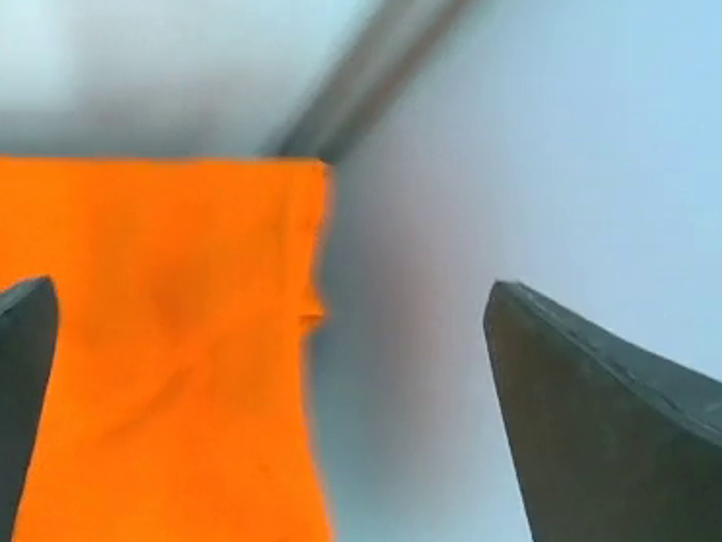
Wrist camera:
[request] what's the gap in depth from pixel (39, 300) to pixel (270, 354)
A) 0.159 meters
B) 0.287 meters
[reply] B
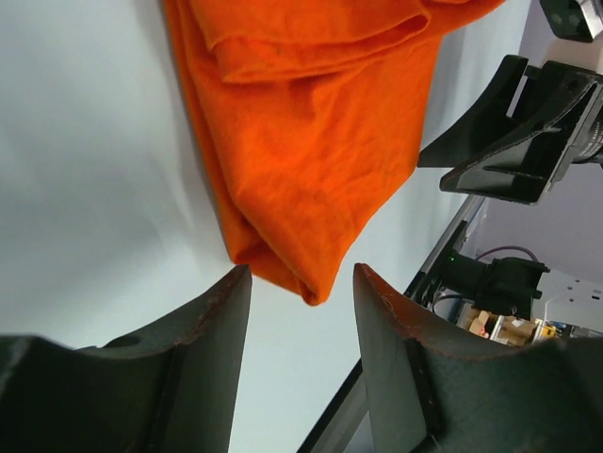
[request] what's the gap in depth from pixel (411, 338) to pixel (336, 335)
A) 0.192 meters
B) 0.284 meters
C) 0.624 meters
D) 0.421 meters
[reply] B
